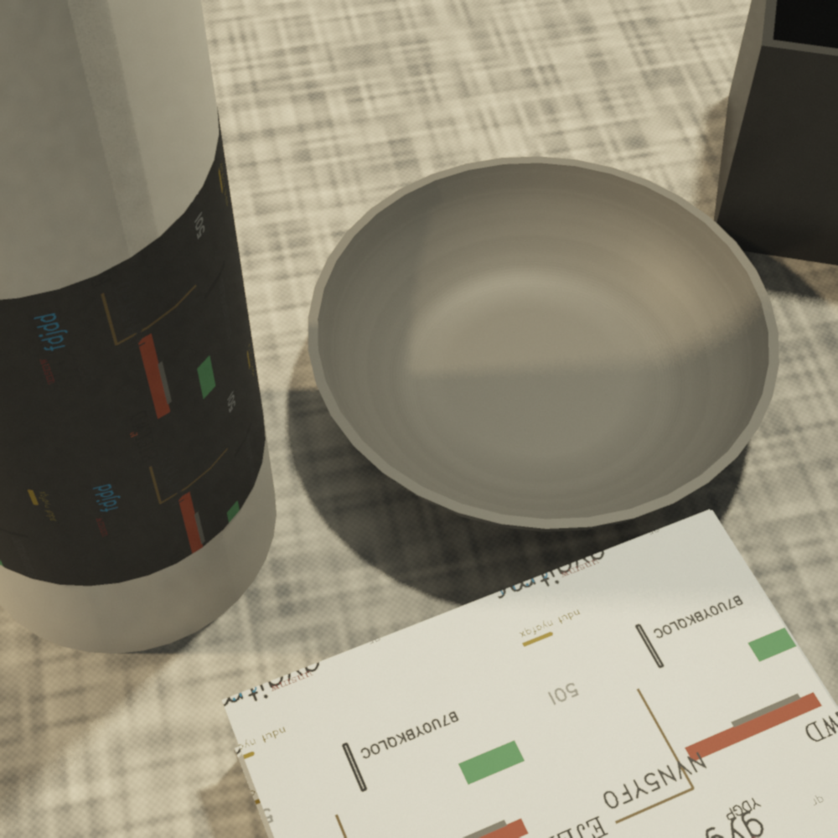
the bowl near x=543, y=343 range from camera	0.462 m
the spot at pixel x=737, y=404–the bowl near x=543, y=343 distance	0.067 m
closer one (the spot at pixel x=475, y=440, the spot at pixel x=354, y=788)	the spot at pixel x=354, y=788
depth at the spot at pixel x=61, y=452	0.321 m
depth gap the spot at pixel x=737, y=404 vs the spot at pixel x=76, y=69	0.185 m
